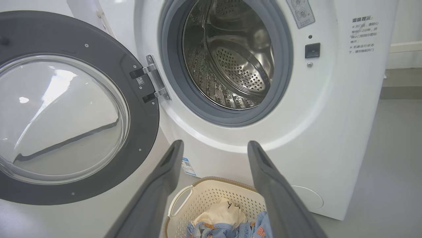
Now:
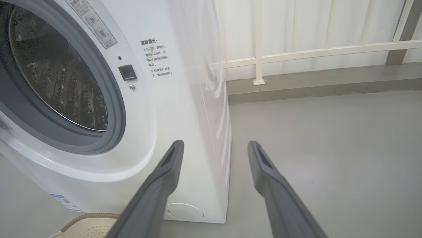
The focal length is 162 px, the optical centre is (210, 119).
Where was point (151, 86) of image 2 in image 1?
[341, 63]
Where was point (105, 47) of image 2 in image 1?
[299, 27]
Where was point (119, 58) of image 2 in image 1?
[309, 37]
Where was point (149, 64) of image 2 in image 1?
[351, 41]
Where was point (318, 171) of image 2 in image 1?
out of view
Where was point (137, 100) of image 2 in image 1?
[308, 78]
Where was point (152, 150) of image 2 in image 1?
[304, 128]
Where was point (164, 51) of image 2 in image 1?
[375, 28]
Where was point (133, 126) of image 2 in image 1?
[288, 103]
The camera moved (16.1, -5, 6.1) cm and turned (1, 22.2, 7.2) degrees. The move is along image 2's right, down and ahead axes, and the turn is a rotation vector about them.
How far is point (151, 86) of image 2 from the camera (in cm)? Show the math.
In image 1: (341, 63)
Lens distortion: too large to triangulate
Estimated depth ≈ 22.2 cm
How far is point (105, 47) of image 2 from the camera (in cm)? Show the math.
In image 1: (299, 27)
Lens distortion: small
Without the rotation = (299, 27) rotated by (-1, -22.2, -7.2) degrees = (218, 35)
Parallax in x = 218 − 105 = 113 px
Pixels from centre = 218 − 210 = 8 px
Depth = (focal length × move right − pixels from centre × move ahead) ÷ parallax = (162 × 16.1 − 8 × 6.1) ÷ 113 = (2608.2 − 48.8) ÷ 113 = 2559.4 ÷ 113 = 22.6 cm
